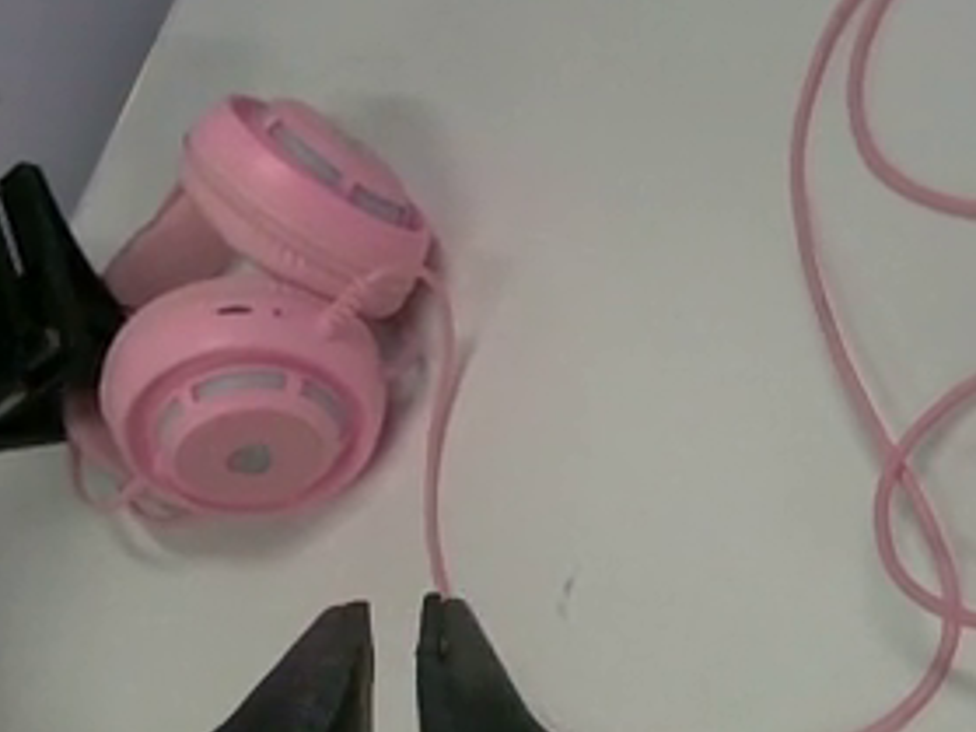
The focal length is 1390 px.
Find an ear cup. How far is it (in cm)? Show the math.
Pixel: (239, 383)
Endpoints: (99, 395), (383, 395)
Size in pixels = 383 - 99 = 284 px
Actual size: about 10.1 cm
Depth = focal length * actual size / size in pixels = 1390 * 10.1 / 284 = 49.4 cm
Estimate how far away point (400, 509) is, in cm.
52.1
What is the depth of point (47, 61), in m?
0.802
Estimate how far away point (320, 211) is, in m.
0.483
